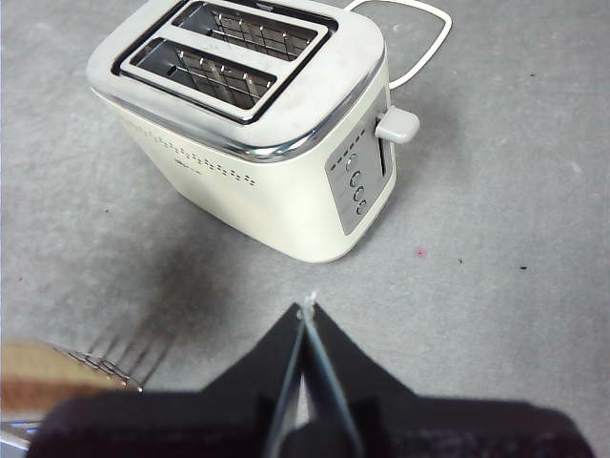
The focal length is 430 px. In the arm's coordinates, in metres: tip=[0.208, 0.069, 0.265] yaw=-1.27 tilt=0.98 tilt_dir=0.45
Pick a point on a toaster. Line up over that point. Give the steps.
Toaster: at (258, 124)
Where the gripper would land: (377, 438)
Gap right in the picture ≈ -0.054 m
Gap up in the picture ≈ 0.168 m
Picture right, in the arm's axes = (cos(yaw), sin(yaw)) = (cos(-1.27), sin(-1.27)) = (0.296, -0.955)
Picture up, in the arm's axes = (-sin(yaw), cos(yaw)) = (0.955, 0.296)
Move = gap right * picture right + gap up * picture up = -0.054 * (0.296, -0.955) + 0.168 * (0.955, 0.296) = (0.144, 0.101) m
New position = tip + move = (0.208, 0.069) + (0.144, 0.101) = (0.352, 0.170) m
Length of the move = sqrt(0.144^2 + 0.101^2) = 0.176 m
Lined up before the move (within 0.02 m)? 0.176 >= 0.02, so no
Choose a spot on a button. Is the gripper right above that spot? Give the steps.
Button: at (355, 178)
Where the gripper would land: (377, 438)
Gap right in the picture ≈ 0.005 m (as if seen from straight overhead; perspective puts the point's pixel left of the landing spot)
Gap up in the picture ≈ 0.174 m
Picture right, in the arm's axes = (cos(yaw), sin(yaw)) = (cos(-1.27), sin(-1.27)) = (0.296, -0.955)
Picture up, in the arm's axes = (-sin(yaw), cos(yaw)) = (0.955, 0.296)
Move = gap right * picture right + gap up * picture up = 0.005 * (0.296, -0.955) + 0.174 * (0.955, 0.296) = (0.168, 0.047) m
New position = tip + move = (0.208, 0.069) + (0.168, 0.047) = (0.376, 0.116) m
Length of the move = sqrt(0.168^2 + 0.047^2) = 0.174 m
Lined up (within 0.02 m)? 0.174 >= 0.02, so no
